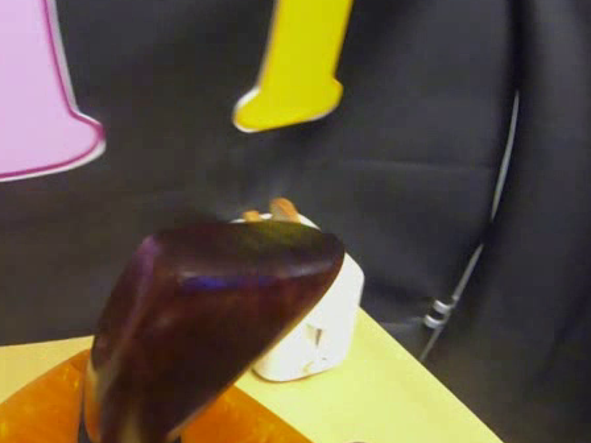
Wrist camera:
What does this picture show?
A dark, shiny object is close to the camera, with a small white item on a pale tabletop behind it and black fabric hanging in the background.
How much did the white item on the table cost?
The photo doesn't show what it cost.
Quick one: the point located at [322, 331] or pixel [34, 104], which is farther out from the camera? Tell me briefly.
The point located at [322, 331].
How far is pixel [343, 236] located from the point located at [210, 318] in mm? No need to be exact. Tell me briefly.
~611mm
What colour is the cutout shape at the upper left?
Pink
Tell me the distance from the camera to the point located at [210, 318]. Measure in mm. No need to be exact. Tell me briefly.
About 59mm.
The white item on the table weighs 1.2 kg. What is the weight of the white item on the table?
It weighs 1.2 kg.
